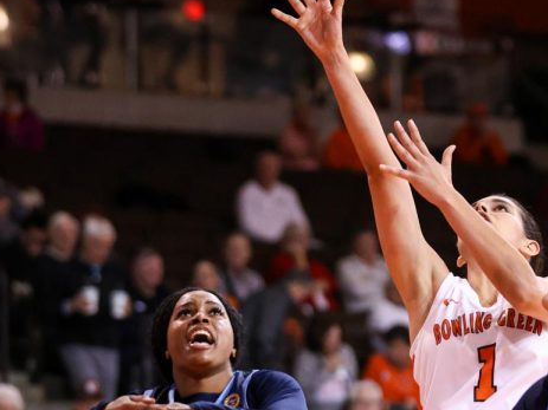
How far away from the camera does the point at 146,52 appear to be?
1979 centimetres

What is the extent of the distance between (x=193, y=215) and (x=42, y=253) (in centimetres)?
271

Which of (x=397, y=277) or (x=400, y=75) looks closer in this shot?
(x=397, y=277)

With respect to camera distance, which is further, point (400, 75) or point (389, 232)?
point (400, 75)

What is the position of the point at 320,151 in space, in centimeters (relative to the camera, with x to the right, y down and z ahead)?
(44, -51, 1915)

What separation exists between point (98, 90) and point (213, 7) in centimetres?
173

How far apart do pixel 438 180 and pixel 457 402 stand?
68 centimetres

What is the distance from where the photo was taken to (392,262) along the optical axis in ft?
19.1

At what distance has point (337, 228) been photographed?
1767cm

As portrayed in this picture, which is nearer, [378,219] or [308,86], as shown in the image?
[378,219]

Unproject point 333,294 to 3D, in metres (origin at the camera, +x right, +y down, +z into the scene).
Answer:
(0.47, 0.71, 15.79)

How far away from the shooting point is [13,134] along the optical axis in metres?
17.7

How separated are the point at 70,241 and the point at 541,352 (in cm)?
926

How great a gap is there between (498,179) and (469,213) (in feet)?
45.4

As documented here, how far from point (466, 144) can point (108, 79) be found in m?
3.56

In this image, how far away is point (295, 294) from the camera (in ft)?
49.0

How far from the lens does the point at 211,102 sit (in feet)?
65.7

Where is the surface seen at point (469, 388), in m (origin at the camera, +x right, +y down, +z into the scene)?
(0.54, 0.50, 5.44)

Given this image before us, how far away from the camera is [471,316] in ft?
18.1

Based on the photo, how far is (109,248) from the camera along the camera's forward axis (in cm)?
1448

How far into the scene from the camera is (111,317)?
13952 millimetres
